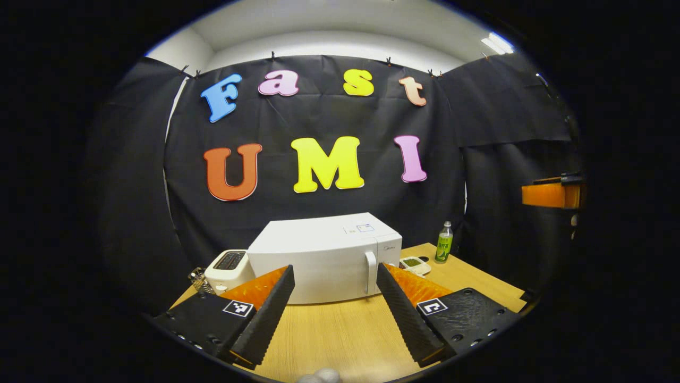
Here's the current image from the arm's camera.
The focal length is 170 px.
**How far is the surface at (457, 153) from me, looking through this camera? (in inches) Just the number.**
32.0

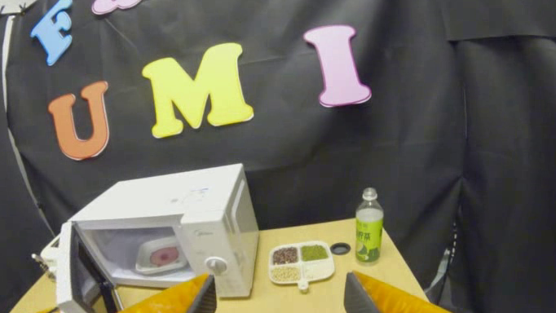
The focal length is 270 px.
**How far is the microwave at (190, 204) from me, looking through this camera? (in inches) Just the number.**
19.9

